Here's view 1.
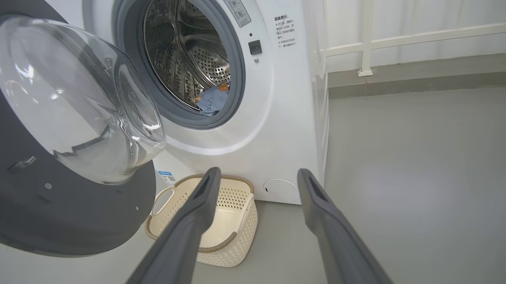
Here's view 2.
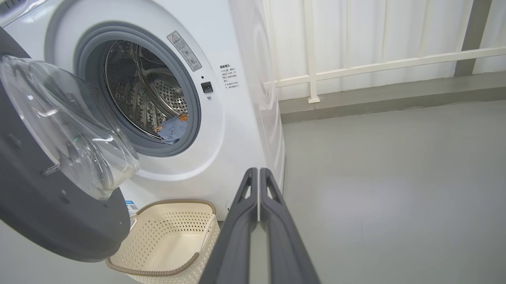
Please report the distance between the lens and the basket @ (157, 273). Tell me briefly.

Close to 394 millimetres.

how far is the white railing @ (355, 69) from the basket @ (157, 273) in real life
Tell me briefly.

Approximately 1239 millimetres.

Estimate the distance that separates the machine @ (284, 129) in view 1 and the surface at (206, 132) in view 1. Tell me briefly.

~221 millimetres

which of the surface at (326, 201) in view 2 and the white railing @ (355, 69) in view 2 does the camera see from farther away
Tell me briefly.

I think the white railing @ (355, 69) in view 2.

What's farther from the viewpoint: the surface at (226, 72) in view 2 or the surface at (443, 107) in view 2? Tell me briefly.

I'd go with the surface at (443, 107) in view 2.

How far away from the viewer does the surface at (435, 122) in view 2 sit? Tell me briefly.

It's 852 millimetres away.

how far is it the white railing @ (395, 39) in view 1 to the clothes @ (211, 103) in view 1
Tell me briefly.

Roughly 952 millimetres.

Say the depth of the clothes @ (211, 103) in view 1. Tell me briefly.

I'd say 553 millimetres.

